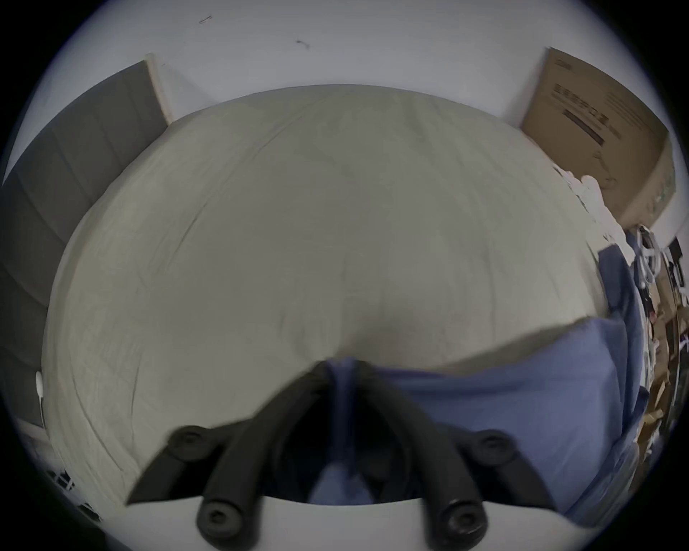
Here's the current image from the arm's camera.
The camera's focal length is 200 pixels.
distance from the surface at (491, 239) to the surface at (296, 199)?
around 19.0 cm
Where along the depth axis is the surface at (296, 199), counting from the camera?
around 17.8 cm
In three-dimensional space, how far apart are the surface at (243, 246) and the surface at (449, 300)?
around 16.4 cm
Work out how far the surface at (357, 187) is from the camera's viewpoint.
around 18.6 cm
